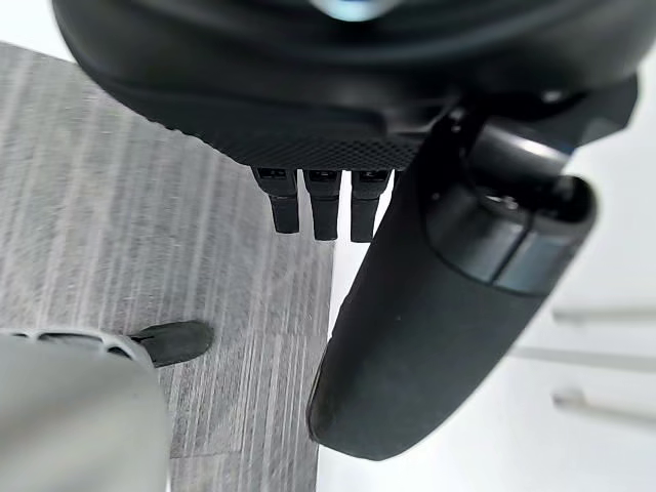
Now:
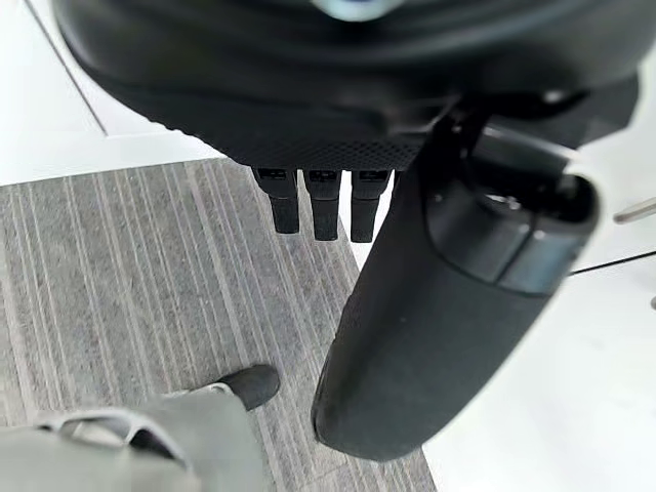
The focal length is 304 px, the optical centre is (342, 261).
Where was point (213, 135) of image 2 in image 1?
on the gripper
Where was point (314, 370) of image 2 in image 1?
[248, 351]
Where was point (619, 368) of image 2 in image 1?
[513, 461]
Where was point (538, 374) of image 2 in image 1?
[444, 438]
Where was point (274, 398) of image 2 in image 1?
[198, 361]
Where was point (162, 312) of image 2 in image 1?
[130, 236]
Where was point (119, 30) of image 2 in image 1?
on the gripper
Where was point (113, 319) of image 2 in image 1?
[80, 221]
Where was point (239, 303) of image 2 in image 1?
[206, 260]
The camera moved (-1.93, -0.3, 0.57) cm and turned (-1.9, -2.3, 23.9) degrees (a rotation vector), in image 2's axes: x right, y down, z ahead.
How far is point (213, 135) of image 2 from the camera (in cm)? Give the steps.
Same point in image 1: it moves with the camera, so can't triangulate
Depth: about 6.9 cm
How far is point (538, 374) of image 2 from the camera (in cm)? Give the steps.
Same point in image 1: (444, 438)
Lens distortion: small
Without the rotation = (444, 438) rotated by (1.9, 2.3, -23.9) degrees = (517, 369)
Disparity in x = 517 - 538 = -21 px
Pixels from centre = 517 - 342 = 175 px
Depth = (focal length * move right - pixels from centre * move ahead) / disparity = (304 * (-1.93) - 175 * 0.57) / (-21) = (-586.72 - 99.75) / (-21) = -686.47 / (-21) = 32.7 cm
